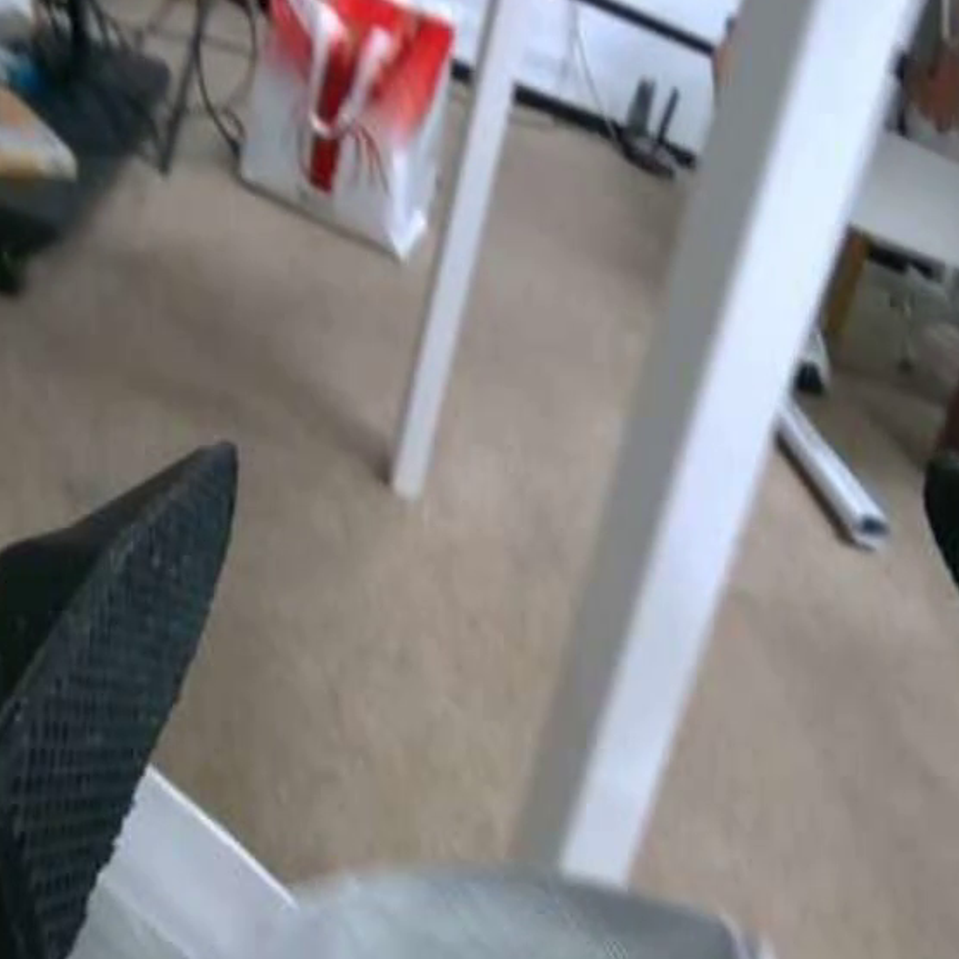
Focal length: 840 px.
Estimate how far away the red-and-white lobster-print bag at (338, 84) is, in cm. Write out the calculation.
Actual size: about 29.5 cm
Opposite edges: (255, 69), (443, 104)
Apparent size = sqrt((443 - 255)^2 + (104 - 69)^2) = 191 px
Distance = focal length * actual size / apparent size = 840 * 29.5 / 191 = 129.7 cm
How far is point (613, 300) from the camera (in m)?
1.55
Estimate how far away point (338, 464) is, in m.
0.85
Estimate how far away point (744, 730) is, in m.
0.73
